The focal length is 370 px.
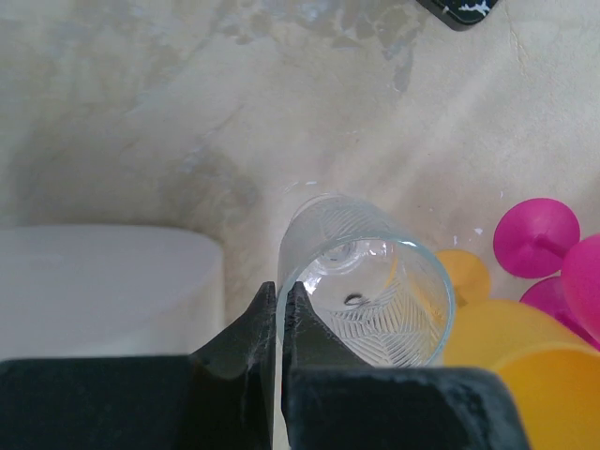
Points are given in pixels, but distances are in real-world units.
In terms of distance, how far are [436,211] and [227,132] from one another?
0.652 feet

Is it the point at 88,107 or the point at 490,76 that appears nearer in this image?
the point at 490,76

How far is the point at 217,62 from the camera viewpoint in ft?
1.003

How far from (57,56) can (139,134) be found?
0.092 metres

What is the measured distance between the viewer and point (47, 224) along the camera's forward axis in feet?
1.143

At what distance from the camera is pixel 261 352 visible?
0.079 metres

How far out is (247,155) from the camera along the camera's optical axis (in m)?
0.323

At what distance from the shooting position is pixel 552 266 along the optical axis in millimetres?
332

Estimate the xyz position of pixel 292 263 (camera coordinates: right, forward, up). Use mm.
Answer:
(-5, 135, -13)

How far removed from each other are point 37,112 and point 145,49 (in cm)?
11.7

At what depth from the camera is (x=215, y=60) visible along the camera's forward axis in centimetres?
30.5

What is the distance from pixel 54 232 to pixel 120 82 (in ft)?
0.452

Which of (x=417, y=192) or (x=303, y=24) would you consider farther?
(x=417, y=192)

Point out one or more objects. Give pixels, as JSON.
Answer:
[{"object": "clear wine glass", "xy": [375, 281]}]

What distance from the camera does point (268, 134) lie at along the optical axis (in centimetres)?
31.8

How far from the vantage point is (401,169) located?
0.320 meters

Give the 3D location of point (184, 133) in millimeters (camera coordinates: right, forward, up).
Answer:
(-107, 321, 84)

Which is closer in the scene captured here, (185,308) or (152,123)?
(185,308)
